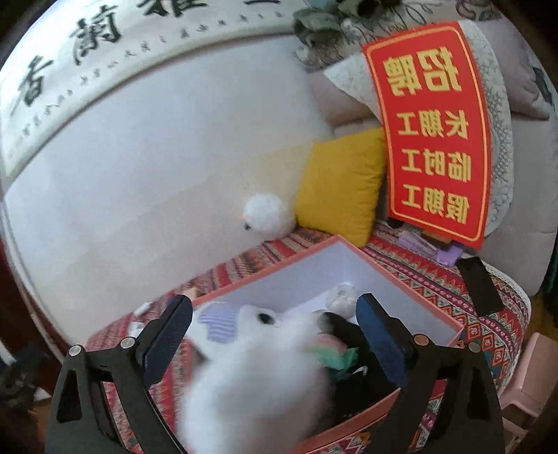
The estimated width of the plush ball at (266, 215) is 184 mm.
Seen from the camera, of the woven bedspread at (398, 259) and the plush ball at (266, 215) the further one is the plush ball.
